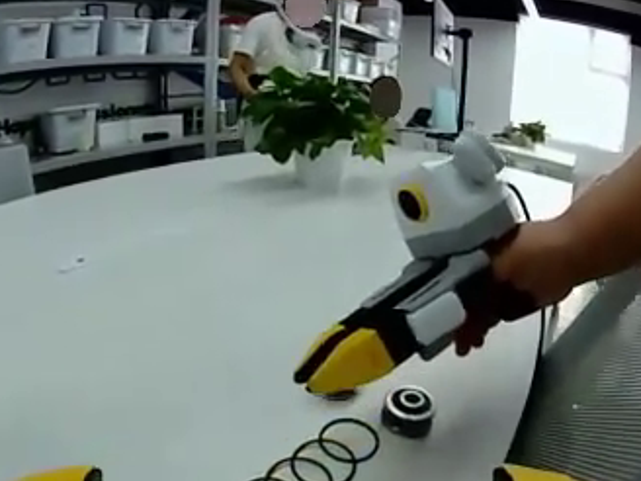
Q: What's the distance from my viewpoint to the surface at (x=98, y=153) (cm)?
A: Around 213 centimetres.
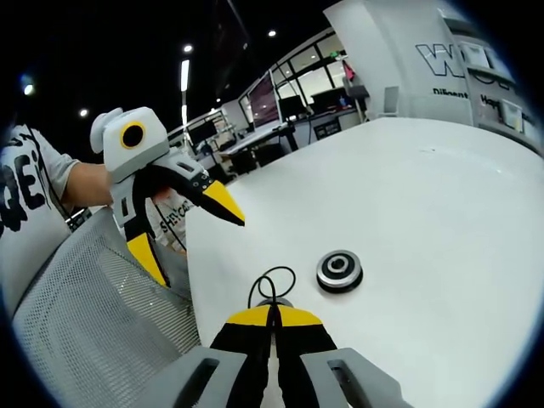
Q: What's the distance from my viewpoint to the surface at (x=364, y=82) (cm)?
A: Around 171 centimetres.
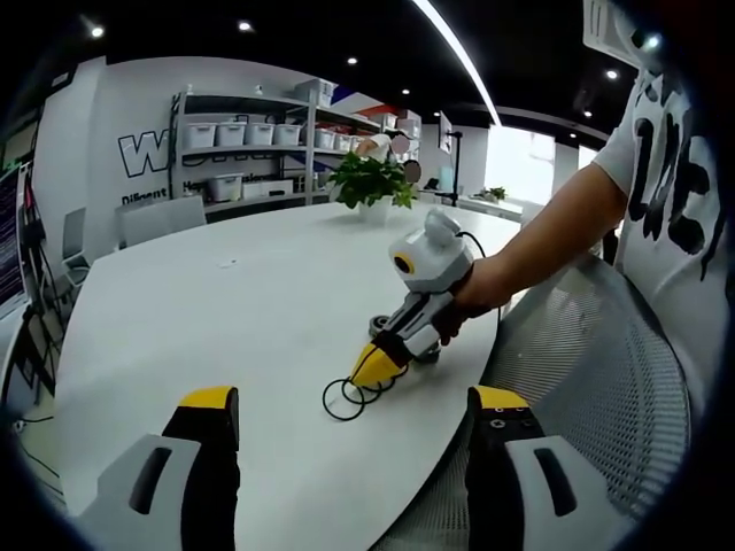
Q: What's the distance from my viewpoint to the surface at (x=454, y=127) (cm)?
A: Around 476 centimetres.
